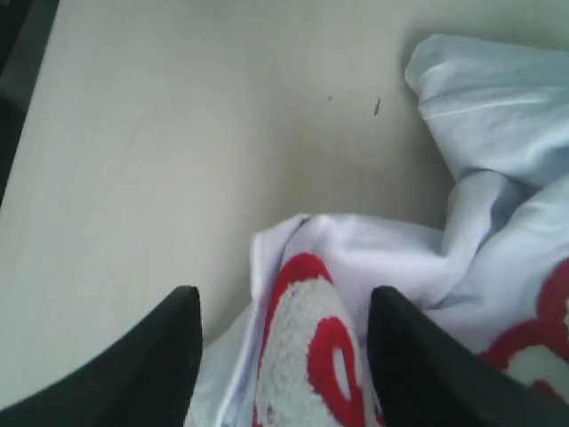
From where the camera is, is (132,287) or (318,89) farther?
(318,89)

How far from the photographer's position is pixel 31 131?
0.837 feet

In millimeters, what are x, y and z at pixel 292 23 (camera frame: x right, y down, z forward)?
(7, -119, 306)

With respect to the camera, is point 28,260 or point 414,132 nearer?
point 28,260

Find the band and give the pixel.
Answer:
(307, 348)

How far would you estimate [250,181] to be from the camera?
258mm

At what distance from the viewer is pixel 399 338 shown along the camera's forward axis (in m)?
0.094

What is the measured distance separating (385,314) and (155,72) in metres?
0.229

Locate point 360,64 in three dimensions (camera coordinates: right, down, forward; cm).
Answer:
(5.3, -8.9, 29.9)

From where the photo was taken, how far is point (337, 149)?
272mm

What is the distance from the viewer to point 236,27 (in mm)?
299

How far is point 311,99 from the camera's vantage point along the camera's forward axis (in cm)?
28.5

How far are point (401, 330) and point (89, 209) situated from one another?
0.656 ft

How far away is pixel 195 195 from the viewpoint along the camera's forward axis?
0.251 m

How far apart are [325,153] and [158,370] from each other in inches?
7.97

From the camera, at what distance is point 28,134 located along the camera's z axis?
0.834 ft

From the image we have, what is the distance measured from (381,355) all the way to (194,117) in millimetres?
201
